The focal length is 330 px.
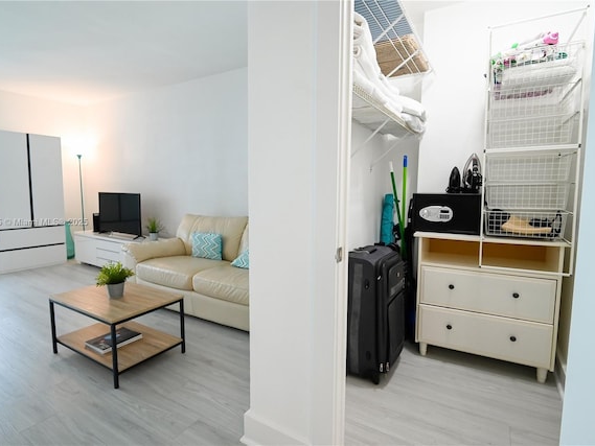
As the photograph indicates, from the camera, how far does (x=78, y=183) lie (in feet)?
17.6

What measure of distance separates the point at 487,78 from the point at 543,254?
122cm

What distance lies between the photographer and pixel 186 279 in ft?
9.36

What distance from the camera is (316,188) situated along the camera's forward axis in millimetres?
1225

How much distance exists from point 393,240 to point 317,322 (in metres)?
1.63

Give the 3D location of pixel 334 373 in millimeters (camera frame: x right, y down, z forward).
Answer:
(138, 572, 1267)

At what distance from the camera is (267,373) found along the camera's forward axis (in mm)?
1422

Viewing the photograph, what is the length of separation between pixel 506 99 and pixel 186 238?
10.4ft

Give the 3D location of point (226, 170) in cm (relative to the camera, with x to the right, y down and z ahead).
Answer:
(-84, -62, 390)

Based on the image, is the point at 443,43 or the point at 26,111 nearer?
the point at 443,43

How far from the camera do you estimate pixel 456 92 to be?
243 cm

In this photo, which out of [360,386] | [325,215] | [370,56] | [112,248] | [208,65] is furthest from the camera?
[112,248]

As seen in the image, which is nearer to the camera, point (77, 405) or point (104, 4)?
point (77, 405)

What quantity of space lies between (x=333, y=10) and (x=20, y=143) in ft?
16.2

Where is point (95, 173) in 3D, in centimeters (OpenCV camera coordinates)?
(-329, -80, 532)

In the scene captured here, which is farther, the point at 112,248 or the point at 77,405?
the point at 112,248

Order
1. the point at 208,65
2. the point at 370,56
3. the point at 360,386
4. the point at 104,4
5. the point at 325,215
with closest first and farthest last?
the point at 325,215 → the point at 370,56 → the point at 360,386 → the point at 104,4 → the point at 208,65

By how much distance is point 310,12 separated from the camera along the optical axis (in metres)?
1.18

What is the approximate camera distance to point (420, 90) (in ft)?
8.64

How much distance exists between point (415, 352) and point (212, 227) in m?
2.32

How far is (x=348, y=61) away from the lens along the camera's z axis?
1.19 meters

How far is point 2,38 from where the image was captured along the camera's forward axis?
2901mm

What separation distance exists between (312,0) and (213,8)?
1.66m
